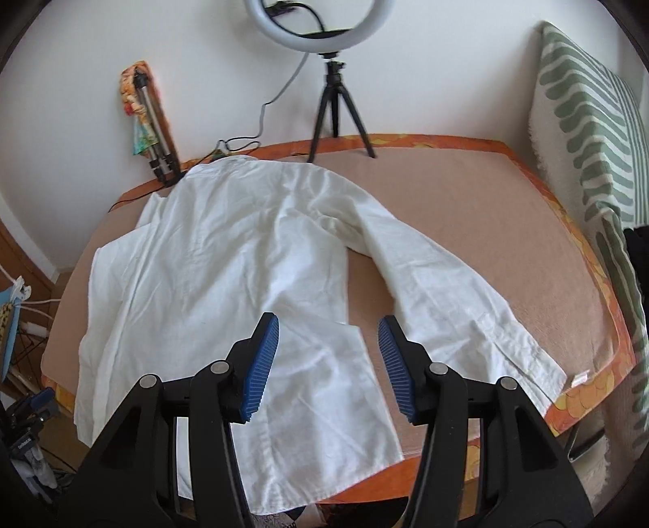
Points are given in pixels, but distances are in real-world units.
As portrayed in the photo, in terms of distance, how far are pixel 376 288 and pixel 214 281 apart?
0.20 meters

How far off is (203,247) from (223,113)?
34.8cm

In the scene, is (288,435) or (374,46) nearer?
(288,435)

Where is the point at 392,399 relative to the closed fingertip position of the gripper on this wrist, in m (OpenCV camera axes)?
(0.061, 0.096, 0.071)

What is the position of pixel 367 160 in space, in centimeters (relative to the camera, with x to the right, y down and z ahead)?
(8.0, -18.9, 46.0)

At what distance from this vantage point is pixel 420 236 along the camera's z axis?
277 mm

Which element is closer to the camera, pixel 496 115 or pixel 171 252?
pixel 171 252

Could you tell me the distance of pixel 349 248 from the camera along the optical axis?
0.31 metres

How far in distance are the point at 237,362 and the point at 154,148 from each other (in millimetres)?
629

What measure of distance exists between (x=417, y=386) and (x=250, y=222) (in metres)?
0.34

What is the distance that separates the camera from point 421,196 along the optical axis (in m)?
0.38

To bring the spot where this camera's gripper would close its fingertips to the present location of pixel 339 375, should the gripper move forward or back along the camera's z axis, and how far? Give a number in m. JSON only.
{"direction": "forward", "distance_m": 0.086}

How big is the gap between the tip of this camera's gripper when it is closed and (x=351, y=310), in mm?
140

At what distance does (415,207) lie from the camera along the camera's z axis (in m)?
0.36

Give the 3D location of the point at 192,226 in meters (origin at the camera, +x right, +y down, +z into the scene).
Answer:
(-0.228, -0.051, 0.380)

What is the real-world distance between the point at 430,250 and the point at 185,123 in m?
0.60

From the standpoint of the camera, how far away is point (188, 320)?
0.27 meters

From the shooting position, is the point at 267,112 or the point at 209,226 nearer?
the point at 209,226

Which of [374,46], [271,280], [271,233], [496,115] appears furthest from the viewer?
[496,115]

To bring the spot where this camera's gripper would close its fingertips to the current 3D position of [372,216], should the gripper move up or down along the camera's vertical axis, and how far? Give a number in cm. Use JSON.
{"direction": "up", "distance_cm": 8.6}

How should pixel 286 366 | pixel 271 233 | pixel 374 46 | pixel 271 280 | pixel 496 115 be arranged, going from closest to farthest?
pixel 286 366, pixel 271 280, pixel 271 233, pixel 374 46, pixel 496 115

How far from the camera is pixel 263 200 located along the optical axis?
0.39m

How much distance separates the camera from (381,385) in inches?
8.28

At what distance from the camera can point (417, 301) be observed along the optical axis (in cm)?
23.4

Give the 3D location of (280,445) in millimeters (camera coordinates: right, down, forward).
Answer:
(-41, 171, 177)

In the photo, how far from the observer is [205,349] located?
0.24 metres

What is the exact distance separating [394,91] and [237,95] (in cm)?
35.0
